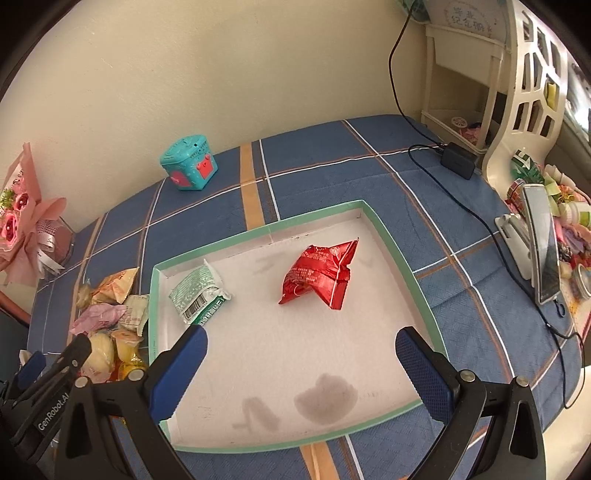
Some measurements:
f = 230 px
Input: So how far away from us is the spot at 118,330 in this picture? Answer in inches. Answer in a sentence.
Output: The distance between the lens and the spot at 118,330 is 8.9 in.
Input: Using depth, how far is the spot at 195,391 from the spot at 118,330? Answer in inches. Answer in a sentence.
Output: distance from the spot at 195,391 to the spot at 118,330 is roughly 5.7 in
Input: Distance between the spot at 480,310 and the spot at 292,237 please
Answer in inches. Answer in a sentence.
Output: The distance separating the spot at 480,310 and the spot at 292,237 is roughly 9.9 in.
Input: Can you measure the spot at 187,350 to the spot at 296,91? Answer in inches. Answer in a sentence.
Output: In the real scene, the spot at 187,350 and the spot at 296,91 are separated by 20.5 in, point to point.
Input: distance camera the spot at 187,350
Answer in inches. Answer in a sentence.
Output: By my estimate, the spot at 187,350 is 3.2 in from the camera.
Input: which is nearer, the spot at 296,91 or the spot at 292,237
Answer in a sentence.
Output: Of the spot at 292,237 and the spot at 296,91, the one nearer the lens is the spot at 292,237.
